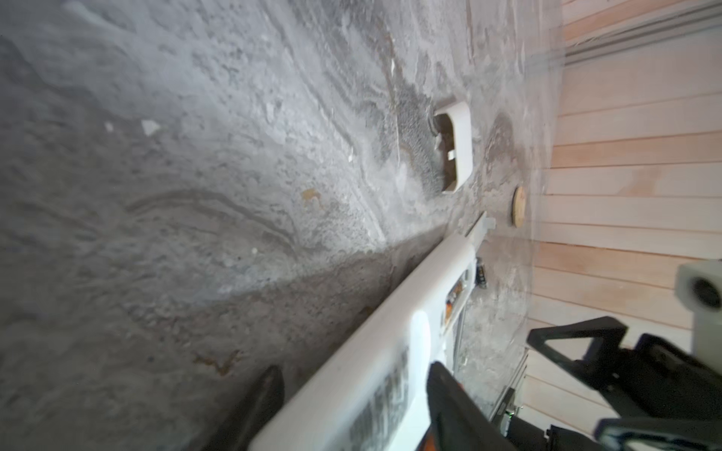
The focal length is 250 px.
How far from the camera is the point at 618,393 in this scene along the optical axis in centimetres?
22.4

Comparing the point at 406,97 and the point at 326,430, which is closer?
the point at 326,430

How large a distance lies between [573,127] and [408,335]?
81.5 cm

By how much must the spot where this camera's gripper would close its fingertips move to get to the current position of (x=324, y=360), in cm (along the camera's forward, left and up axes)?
(2.2, 1.2, -0.4)

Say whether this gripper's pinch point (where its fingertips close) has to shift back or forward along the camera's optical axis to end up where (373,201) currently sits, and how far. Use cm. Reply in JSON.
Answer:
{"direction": "forward", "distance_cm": 3.6}

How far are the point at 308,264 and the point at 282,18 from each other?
0.082 metres

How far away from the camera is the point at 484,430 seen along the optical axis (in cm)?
6.3

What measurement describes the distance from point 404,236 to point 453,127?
7.3cm

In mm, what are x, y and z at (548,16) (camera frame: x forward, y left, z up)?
(401, -309, 322)

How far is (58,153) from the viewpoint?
0.173 ft

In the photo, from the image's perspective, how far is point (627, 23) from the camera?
0.559 meters

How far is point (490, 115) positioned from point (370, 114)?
0.190 m

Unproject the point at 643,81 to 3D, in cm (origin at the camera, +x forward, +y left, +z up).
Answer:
(57.2, -65.6, 32.1)

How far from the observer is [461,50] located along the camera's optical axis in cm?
18.5

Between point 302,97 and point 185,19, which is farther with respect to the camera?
point 302,97

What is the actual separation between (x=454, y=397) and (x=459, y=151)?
14.3 cm

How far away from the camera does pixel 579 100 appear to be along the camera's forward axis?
2.099 ft

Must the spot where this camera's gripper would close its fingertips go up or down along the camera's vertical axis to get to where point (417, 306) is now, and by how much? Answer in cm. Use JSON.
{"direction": "up", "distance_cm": 1.8}

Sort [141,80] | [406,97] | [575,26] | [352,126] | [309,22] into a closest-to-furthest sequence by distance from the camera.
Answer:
[141,80]
[309,22]
[352,126]
[406,97]
[575,26]

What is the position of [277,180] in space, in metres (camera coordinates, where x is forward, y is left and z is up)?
(0.089, 0.027, 0.017)

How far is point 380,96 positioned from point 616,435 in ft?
0.778

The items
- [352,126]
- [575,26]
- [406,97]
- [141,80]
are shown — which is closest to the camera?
[141,80]

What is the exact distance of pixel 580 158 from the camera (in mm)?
637

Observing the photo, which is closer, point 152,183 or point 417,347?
point 152,183

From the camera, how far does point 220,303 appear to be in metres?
0.080

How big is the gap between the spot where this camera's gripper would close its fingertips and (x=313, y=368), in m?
0.025

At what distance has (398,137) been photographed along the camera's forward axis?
0.139m
